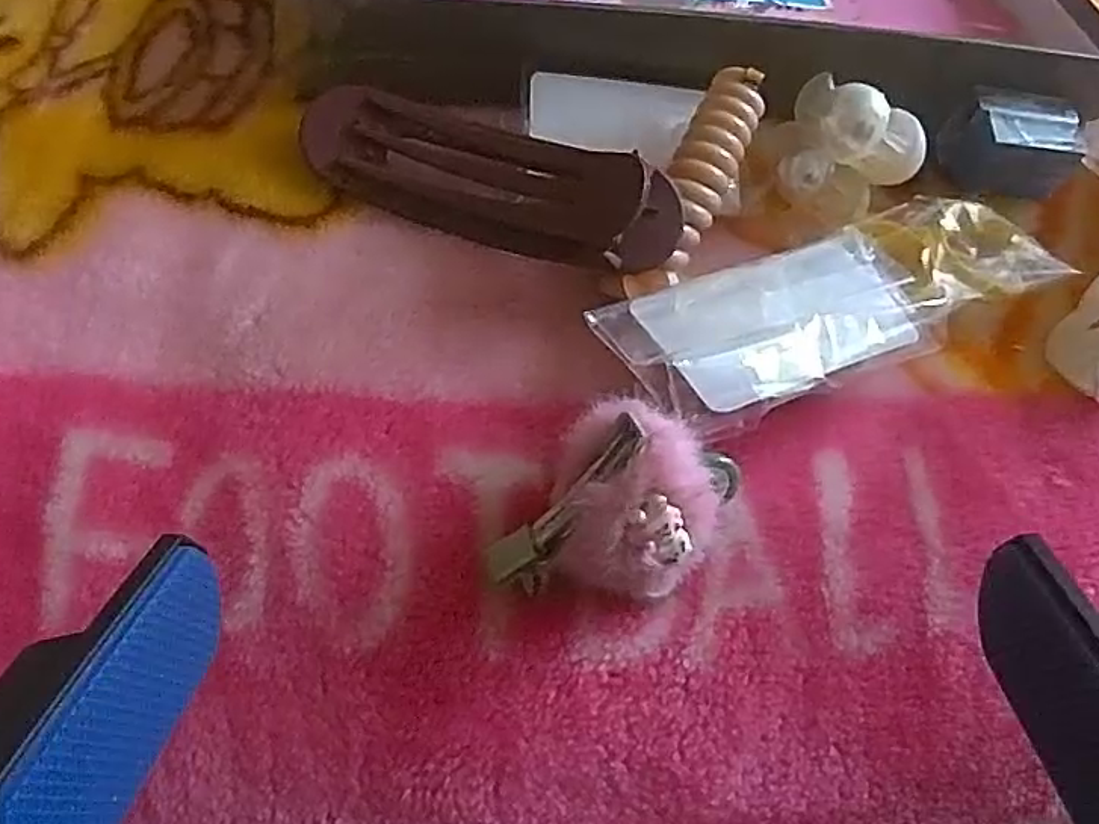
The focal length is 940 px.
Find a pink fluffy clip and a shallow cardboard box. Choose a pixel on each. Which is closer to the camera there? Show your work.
Pink fluffy clip: pixel (619, 519), depth ≈ 17.9 cm
Shallow cardboard box: pixel (702, 35), depth ≈ 26.8 cm
Comparison: 17.9 < 26.8
Closer: pink fluffy clip
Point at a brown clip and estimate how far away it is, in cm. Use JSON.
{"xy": [498, 186], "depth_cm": 24.9}
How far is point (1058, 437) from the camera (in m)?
0.238
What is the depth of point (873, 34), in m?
0.273
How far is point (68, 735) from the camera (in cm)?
7.1
